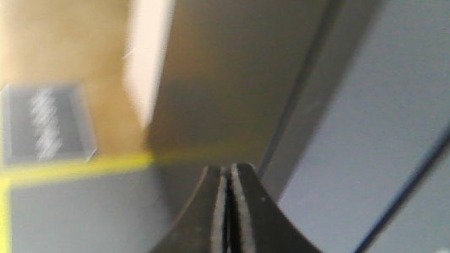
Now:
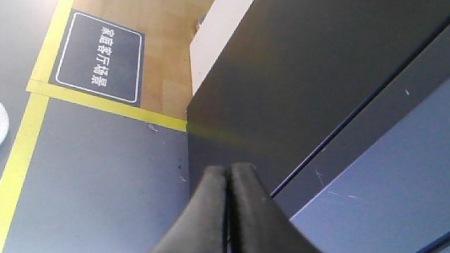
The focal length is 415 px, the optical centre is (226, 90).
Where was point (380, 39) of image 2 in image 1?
[281, 50]
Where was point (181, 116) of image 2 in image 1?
[141, 154]
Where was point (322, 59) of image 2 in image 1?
[241, 76]
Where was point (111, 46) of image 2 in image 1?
[51, 108]
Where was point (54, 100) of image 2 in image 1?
[11, 187]
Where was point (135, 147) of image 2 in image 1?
[107, 201]
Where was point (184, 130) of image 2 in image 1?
[149, 164]
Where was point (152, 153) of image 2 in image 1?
[125, 200]
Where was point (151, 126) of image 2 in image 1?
[115, 174]
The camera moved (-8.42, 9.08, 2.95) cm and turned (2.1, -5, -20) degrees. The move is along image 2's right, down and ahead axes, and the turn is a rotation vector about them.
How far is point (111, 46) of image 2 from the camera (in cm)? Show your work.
In image 1: (51, 108)
Lens distortion: small
With the camera's turn undone = (51, 108) rotated by (-2.1, 5, 20) degrees = (93, 69)
Disparity in y = 69 − 46 = 23 px
Pixels from centre = 69 − 90 = -21 px
Depth = (focal length × move down − pixels from centre × move ahead) ÷ disparity = (415 × 9.08 − (-21) × 2.95) ÷ 23 = (3768.2 − (-61.95)) ÷ 23 = 3830.15 ÷ 23 = 166.5 cm
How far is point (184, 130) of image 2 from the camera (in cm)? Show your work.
In image 1: (149, 164)
Lens distortion: small
With the camera's turn undone = (149, 164) rotated by (-2.1, 5, 20) degrees = (162, 154)
Disparity in y = 154 − 130 = 24 px
Pixels from centre = 154 − 90 = 64 px
Depth = (focal length × move down − pixels from centre × move ahead) ÷ disparity = (415 × 9.08 − 64 × 2.95) ÷ 24 = (3768.2 − 188.8) ÷ 24 = 3579.4 ÷ 24 = 149.1 cm
